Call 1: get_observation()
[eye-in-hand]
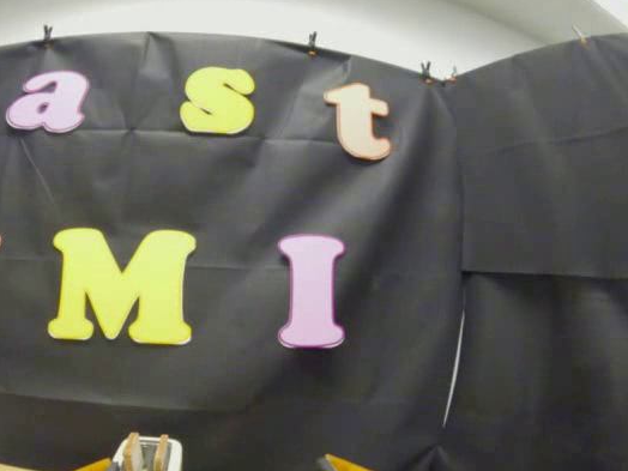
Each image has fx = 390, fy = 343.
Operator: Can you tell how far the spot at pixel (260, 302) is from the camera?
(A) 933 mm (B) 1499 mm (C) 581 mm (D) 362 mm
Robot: (A) 933 mm
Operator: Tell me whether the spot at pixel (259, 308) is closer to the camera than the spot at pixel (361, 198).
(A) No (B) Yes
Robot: (B) Yes
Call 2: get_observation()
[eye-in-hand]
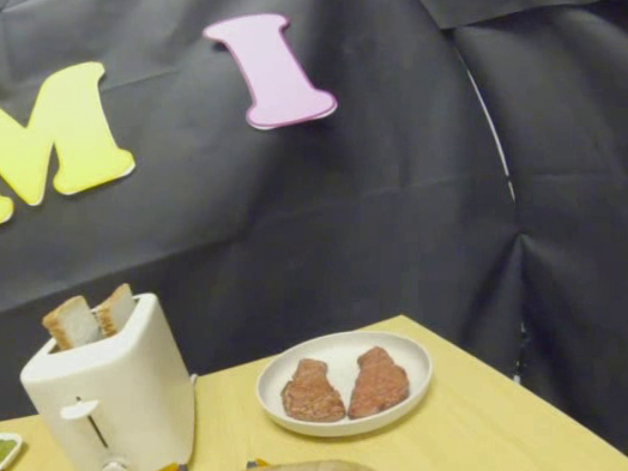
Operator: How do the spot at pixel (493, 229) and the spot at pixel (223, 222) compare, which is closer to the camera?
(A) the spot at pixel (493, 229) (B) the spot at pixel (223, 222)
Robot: (B) the spot at pixel (223, 222)
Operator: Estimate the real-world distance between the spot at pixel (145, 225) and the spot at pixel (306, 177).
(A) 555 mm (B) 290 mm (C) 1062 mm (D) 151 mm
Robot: (B) 290 mm
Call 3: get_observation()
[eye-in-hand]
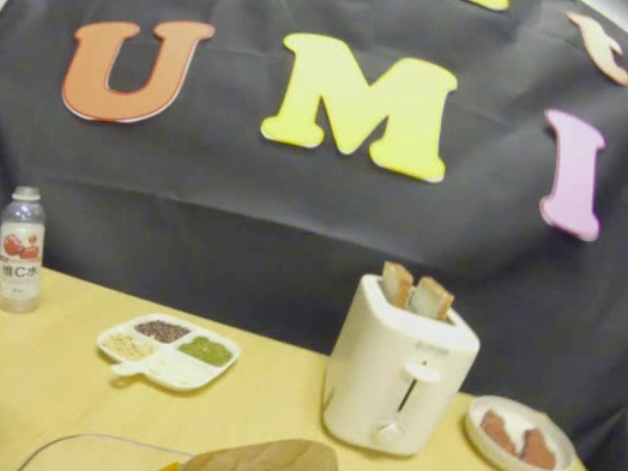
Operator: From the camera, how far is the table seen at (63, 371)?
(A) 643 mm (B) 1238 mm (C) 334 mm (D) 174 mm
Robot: (C) 334 mm
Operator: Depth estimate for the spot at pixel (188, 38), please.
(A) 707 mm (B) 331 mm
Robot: (A) 707 mm
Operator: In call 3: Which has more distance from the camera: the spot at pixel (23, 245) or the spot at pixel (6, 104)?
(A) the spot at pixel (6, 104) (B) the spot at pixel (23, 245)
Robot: (A) the spot at pixel (6, 104)
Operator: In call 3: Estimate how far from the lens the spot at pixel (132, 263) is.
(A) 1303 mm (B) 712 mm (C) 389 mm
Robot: (B) 712 mm
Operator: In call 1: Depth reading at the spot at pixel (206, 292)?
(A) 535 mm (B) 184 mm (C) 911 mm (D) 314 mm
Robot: (C) 911 mm
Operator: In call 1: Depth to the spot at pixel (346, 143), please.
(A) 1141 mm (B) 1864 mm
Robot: (A) 1141 mm
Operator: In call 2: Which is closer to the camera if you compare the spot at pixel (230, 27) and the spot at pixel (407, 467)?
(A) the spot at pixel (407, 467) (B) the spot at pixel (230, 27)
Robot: (A) the spot at pixel (407, 467)
